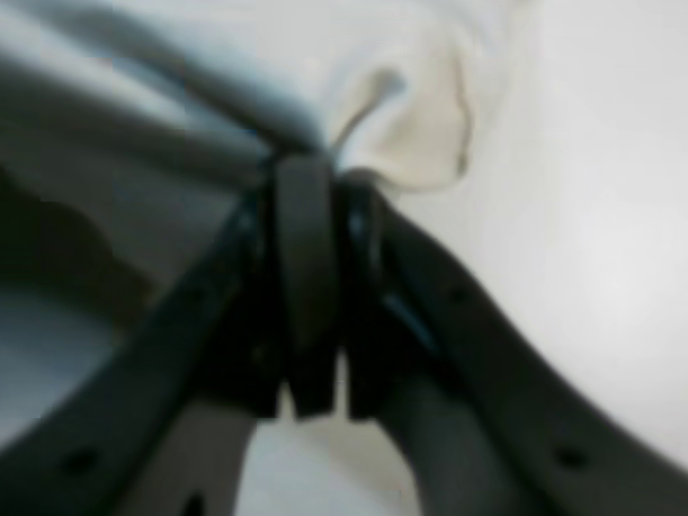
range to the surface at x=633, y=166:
27cm
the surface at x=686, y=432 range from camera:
26cm
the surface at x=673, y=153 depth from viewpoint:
27cm
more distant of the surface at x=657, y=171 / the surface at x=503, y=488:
the surface at x=657, y=171
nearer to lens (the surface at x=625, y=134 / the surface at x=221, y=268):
the surface at x=221, y=268
